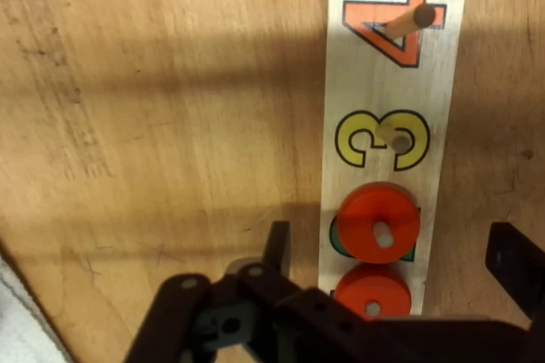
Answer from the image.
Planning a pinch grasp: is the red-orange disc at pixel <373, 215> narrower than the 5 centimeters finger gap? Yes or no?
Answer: yes
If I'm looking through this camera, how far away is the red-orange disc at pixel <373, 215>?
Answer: approximately 16.9 centimeters
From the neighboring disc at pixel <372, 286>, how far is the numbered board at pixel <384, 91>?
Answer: approximately 9.1 centimeters
